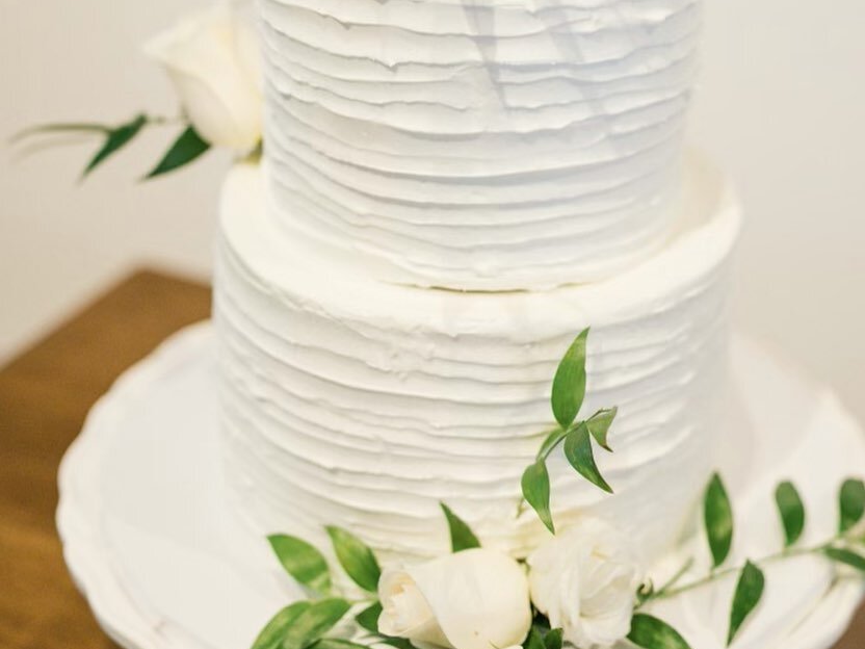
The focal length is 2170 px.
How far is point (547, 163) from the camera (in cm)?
78.2
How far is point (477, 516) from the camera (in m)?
0.820
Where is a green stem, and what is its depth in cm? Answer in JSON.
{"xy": [734, 570], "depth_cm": 85.7}
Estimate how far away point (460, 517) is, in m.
0.820
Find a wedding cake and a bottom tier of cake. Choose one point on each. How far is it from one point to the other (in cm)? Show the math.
Wedding cake: at (470, 193), depth ≈ 78.1 cm
Bottom tier of cake: at (462, 385), depth ≈ 80.0 cm
Gap in the image plane ≈ 7.1 cm
Depth gap = 80.0 - 78.1 = 1.9 cm
Straight-line distance = sqrt(gap in the image plane^2 + depth gap^2) = sqrt(7.1^2 + 1.9^2) = 7.3 cm
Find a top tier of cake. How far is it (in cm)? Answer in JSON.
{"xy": [480, 56], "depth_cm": 76.1}
